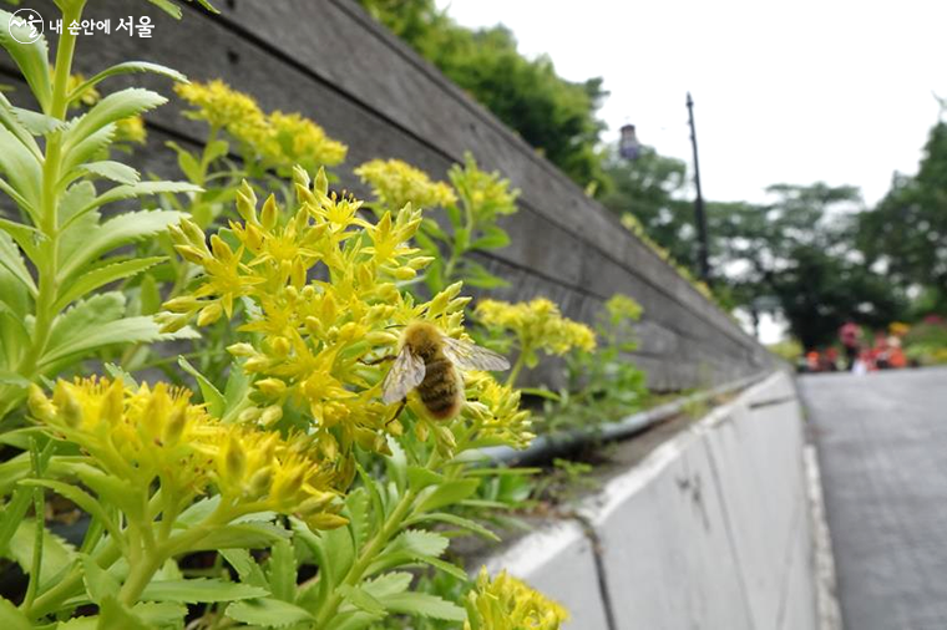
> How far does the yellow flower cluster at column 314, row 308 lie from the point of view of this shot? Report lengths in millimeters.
134 mm
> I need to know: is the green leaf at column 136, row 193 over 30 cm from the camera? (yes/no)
No
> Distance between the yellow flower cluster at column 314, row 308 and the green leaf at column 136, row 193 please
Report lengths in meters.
0.040 m
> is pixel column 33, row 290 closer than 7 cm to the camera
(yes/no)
No
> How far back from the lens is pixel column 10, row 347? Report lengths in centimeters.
15.6 cm
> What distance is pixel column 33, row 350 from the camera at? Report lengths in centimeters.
15.3 cm
